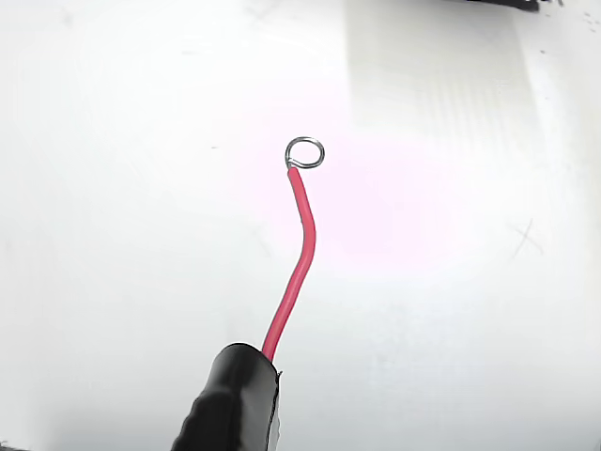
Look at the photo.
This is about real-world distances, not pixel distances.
* **Euclidean the point at <415, 228>–the point at <124, 226>:** 0.12 m
* **the point at <421, 407> distance to camera:** 0.22 m
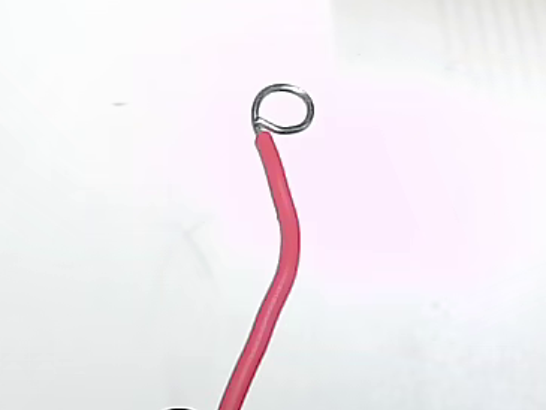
* **Euclidean the point at <184, 303>–the point at <452, 75>:** 0.10 m
* **the point at <452, 75> distance to camera:** 0.28 m
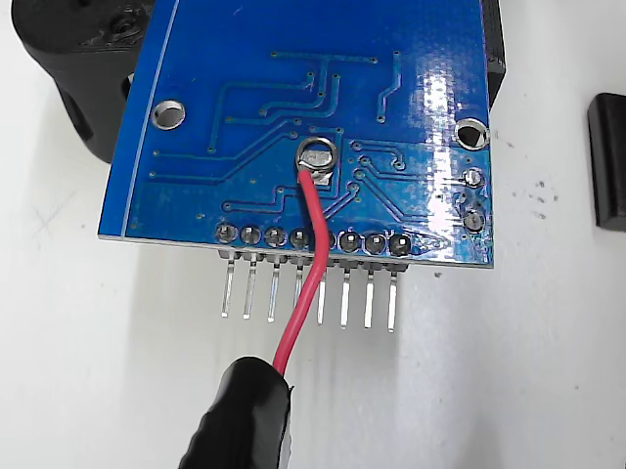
* **Euclidean the point at <580, 97>–the point at <526, 125>:** 0.03 m
* **the white desk at pixel <117, 371> distance to camera:** 0.21 m
